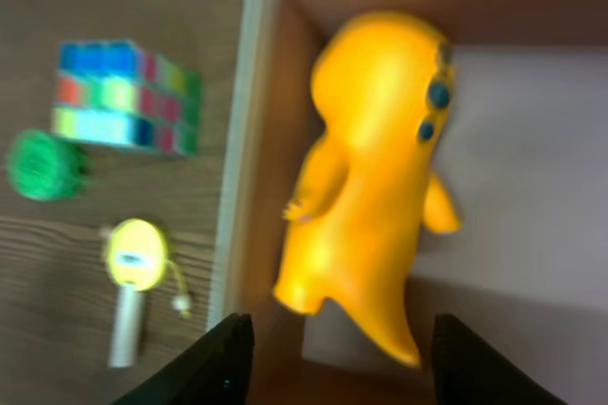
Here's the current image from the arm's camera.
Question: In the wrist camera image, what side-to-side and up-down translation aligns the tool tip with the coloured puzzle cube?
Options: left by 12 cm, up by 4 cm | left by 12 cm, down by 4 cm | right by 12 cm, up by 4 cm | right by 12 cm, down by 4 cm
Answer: left by 12 cm, up by 4 cm

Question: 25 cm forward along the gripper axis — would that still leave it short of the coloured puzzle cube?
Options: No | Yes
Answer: No

